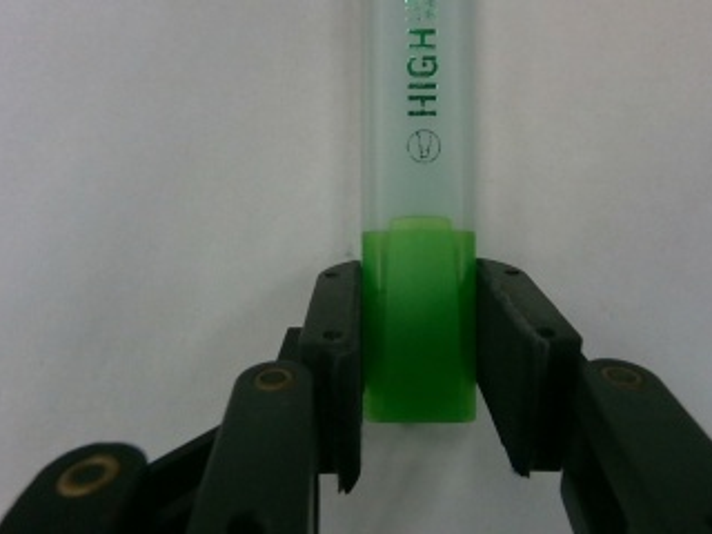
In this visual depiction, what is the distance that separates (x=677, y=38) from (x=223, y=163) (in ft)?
0.371

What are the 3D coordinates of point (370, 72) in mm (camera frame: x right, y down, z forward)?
(3, -37, 92)

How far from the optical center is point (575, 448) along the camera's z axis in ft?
0.222

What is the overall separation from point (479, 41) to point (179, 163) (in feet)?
0.255

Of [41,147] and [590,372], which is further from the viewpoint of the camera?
[41,147]

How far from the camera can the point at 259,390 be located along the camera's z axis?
0.065m

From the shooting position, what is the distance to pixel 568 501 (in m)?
0.069

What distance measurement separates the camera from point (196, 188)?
115 millimetres

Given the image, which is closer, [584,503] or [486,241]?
[584,503]

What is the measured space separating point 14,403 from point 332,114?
0.330 ft

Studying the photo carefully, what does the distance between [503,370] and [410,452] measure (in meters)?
0.043

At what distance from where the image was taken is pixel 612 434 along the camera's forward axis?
0.182ft

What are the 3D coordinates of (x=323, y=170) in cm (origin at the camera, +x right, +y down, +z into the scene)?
(-0.7, -2.3, 11.4)

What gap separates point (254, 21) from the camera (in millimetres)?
117

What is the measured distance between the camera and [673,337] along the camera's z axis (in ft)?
0.354

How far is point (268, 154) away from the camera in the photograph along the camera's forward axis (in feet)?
0.377

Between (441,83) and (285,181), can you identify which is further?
(285,181)

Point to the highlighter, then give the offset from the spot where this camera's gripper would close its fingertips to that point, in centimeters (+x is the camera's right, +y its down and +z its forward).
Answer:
(419,223), offset (-0.4, -1.4, -2.5)
